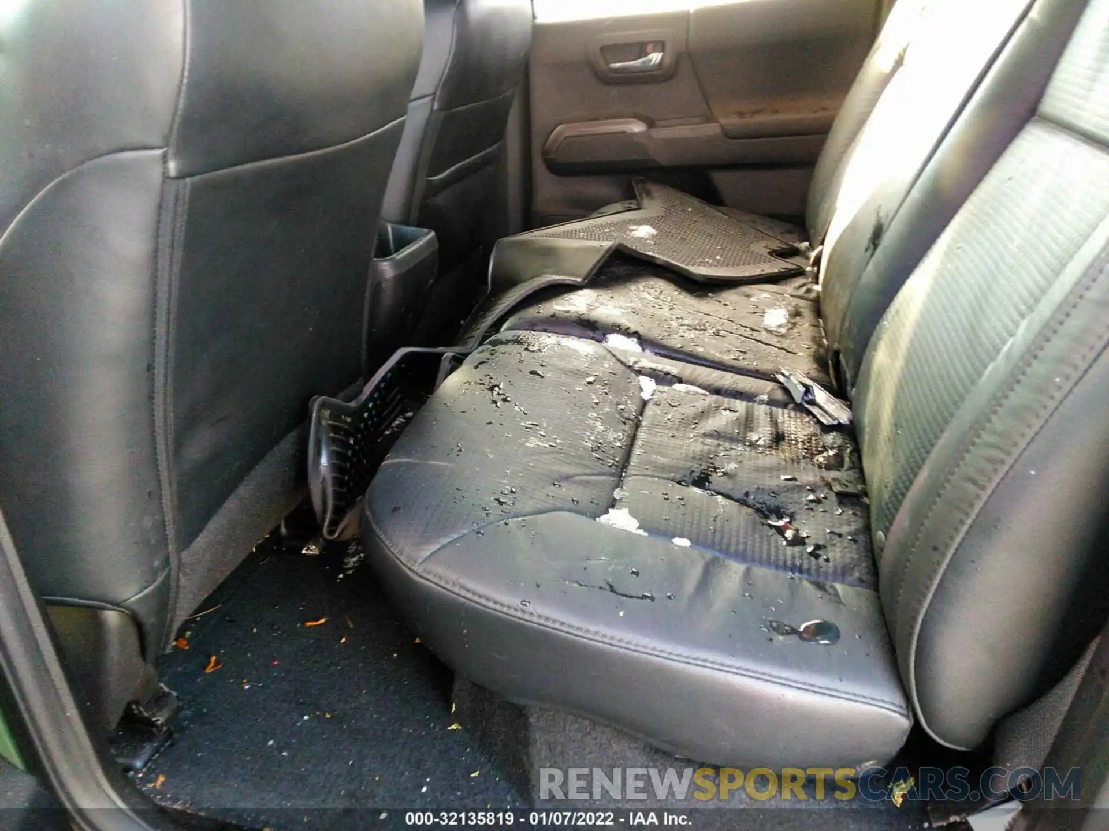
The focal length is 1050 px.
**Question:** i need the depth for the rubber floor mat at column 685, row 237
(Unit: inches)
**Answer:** 62.9in

